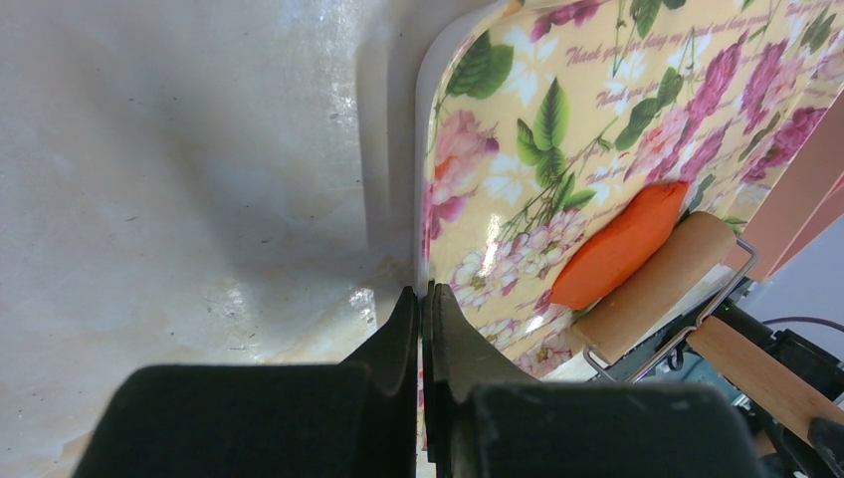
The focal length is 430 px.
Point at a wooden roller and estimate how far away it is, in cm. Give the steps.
Location: (637, 304)
Edge pixels: (640, 268), (674, 304)
Span in pixels = sqrt((674 - 640)^2 + (304 - 268)^2) = 50 px
Physical span ≈ 2.8 cm
Depth = focal length * physical span / span in pixels = 430 * 2.8 / 50 = 24.1 cm
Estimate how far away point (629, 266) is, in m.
0.25
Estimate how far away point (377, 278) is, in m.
0.14
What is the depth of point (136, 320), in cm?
10.1
